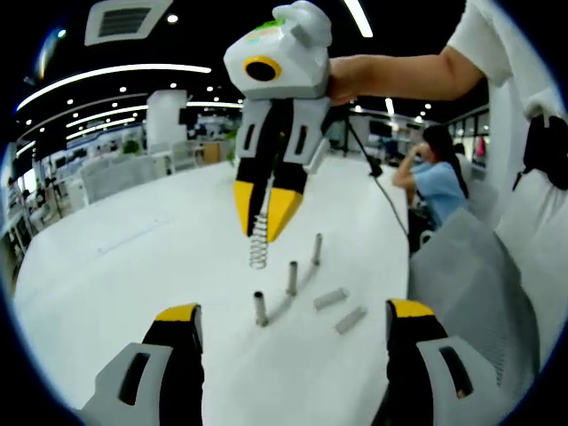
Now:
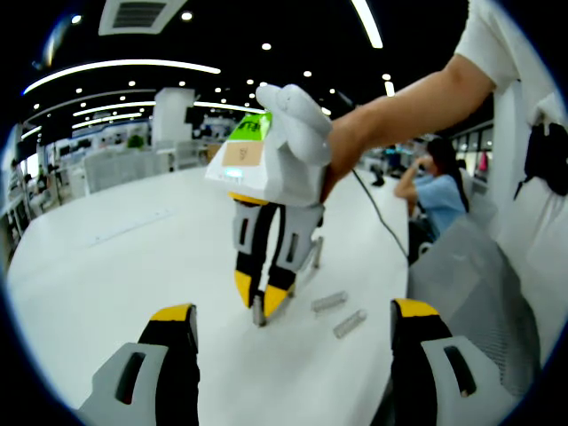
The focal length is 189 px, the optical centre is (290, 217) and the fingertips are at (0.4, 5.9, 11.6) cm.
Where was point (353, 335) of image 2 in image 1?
[355, 331]
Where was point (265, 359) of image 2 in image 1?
[269, 359]
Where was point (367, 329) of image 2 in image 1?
[369, 325]
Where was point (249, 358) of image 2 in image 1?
[253, 357]
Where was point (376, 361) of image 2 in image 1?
[378, 358]
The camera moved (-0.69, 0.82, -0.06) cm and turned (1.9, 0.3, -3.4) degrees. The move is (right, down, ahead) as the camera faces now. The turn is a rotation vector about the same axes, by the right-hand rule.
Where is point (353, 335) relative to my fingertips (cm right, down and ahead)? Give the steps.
In image 1: (355, 331)
Lens distortion: too large to triangulate
Depth by eye ≈ 19.7 cm
Right of the camera ≈ 8.1 cm
Down from the camera ≈ 15.1 cm
Offset = (right, down, depth) − fingertips = (8.1, 15.1, 19.7) − (0.4, 5.9, 11.6) = (7.7, 9.2, 8.1) cm
Would the fingertips close on that exact spot? no
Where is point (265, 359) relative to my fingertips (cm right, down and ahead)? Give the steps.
In image 1: (269, 359)
Lens distortion: too large to triangulate
Depth by eye ≈ 16.1 cm
Right of the camera ≈ -2.7 cm
Down from the camera ≈ 15.5 cm
Offset = (right, down, depth) − fingertips = (-2.7, 15.5, 16.1) − (0.4, 5.9, 11.6) = (-3.1, 9.6, 4.5) cm
Would the fingertips close on that exact spot? no
